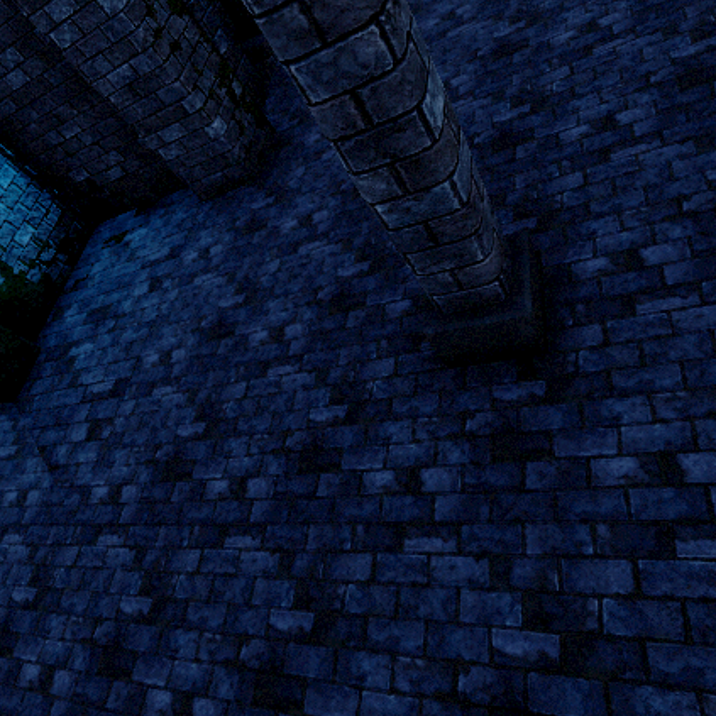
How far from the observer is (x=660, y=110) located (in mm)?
4289

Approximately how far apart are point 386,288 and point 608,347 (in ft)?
6.32

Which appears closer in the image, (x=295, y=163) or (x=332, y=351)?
(x=332, y=351)

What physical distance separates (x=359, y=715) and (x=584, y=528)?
163 cm

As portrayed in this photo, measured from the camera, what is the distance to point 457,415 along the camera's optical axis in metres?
3.74

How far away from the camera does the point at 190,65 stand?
6063mm

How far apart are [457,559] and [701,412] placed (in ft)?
5.25

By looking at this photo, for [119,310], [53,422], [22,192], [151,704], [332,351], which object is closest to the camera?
[151,704]

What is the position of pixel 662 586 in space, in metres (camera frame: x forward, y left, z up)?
(2.69, -1.50, -1.13)

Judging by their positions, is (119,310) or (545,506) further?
(119,310)

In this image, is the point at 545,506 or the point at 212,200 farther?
the point at 212,200

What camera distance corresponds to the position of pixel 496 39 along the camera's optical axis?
595 centimetres

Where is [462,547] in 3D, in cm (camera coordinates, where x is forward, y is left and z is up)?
(325, -63, -114)

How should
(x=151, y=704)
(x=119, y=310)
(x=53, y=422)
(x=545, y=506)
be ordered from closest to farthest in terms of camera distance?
(x=545, y=506), (x=151, y=704), (x=53, y=422), (x=119, y=310)

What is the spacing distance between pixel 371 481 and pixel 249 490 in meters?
1.09

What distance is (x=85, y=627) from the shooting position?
4.37m

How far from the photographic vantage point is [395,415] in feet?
13.1

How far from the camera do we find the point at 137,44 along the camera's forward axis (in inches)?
220

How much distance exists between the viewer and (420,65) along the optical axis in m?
2.40

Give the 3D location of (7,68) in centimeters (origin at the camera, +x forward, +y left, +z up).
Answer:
(657, 429, 354)

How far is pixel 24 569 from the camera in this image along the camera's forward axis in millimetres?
5112

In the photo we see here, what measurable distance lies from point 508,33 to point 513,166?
2204 millimetres

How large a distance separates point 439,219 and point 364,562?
86.1 inches
